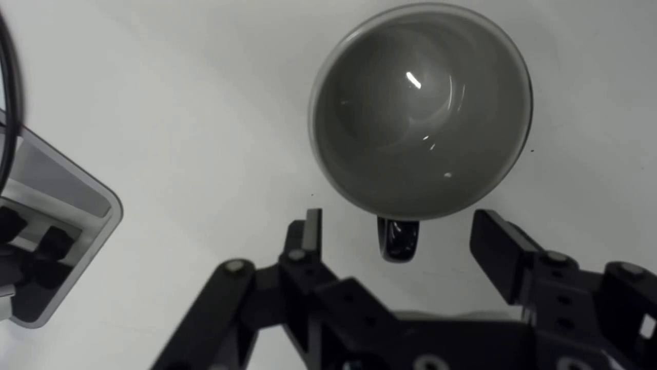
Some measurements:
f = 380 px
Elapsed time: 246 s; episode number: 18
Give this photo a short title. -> Open gripper near a mug
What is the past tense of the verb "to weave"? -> The usual past tense of "to weave" is "wove".
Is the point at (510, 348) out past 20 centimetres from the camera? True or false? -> False.
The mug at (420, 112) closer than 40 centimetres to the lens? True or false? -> True.
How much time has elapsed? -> 246 s
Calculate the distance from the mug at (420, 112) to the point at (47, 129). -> 24.6 centimetres.
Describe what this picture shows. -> A robot gripper with open black fingers is above a pale surface near a mug with a grey inside and a dark handle, with part of a grey container at the left edge.
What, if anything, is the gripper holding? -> Nothing; its fingers are open
